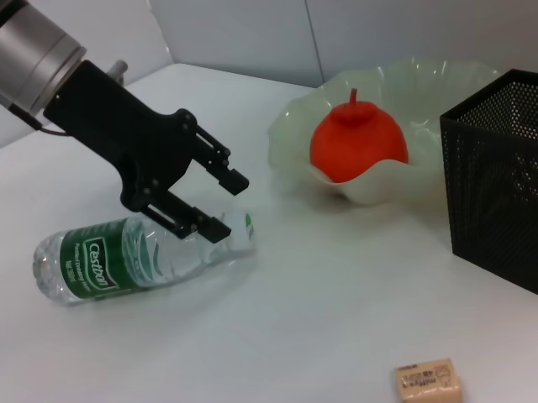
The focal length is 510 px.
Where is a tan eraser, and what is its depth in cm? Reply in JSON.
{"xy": [428, 380], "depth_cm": 27.7}
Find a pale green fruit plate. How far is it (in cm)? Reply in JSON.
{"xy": [420, 70], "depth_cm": 51.1}
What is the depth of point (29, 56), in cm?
29.5
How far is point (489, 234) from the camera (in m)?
0.323
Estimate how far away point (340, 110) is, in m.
0.440
